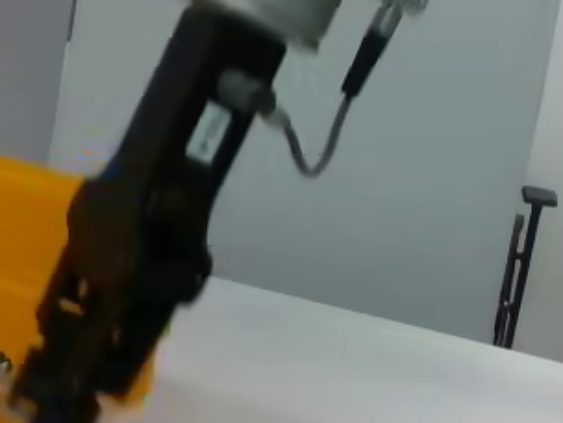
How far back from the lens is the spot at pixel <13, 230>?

56.1cm from the camera.

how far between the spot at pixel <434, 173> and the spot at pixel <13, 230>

That's roughly 45.4cm.

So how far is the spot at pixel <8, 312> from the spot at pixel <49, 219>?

Roughly 5.1cm in a straight line.

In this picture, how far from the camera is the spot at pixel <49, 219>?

55.3cm.

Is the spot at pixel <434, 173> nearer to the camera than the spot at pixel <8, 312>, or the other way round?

It's the spot at pixel <8, 312>.

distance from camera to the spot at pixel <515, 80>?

Estimated at 92.4cm.

